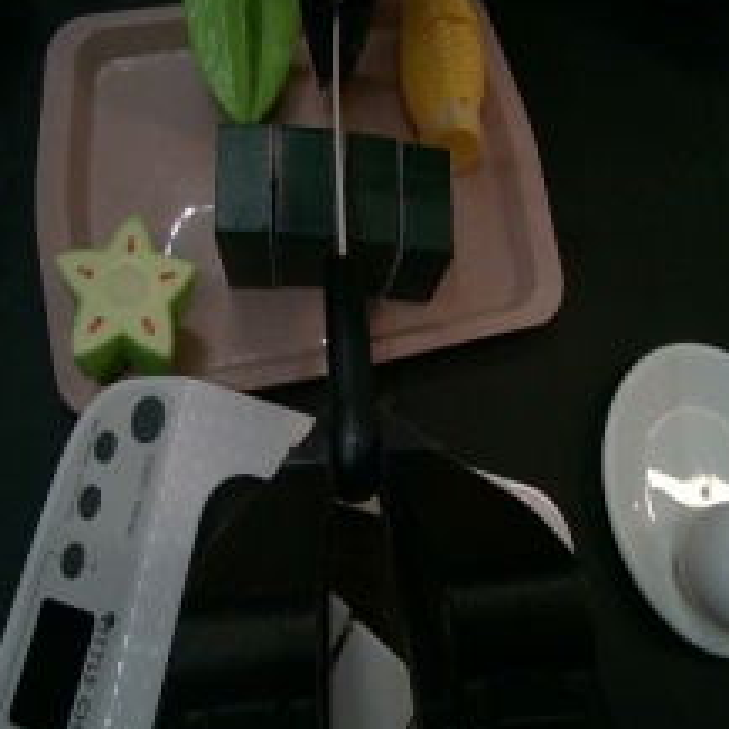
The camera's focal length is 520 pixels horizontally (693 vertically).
How far is the surface at (213, 599) from me, looking through this camera? -> 7.5 centimetres
Given 8 centimetres, is the surface at (253, 216) nearer the camera than that? Answer yes or no. -> No
Is the surface at (173, 92) less than 10 centimetres out from the lens? Answer yes or no. -> No
Of the surface at (28, 89) and the surface at (633, 566), which is a longer way from the camera? -> The surface at (28, 89)
Between the surface at (633, 566) and the surface at (28, 89), how far is it? -> 32.0 centimetres
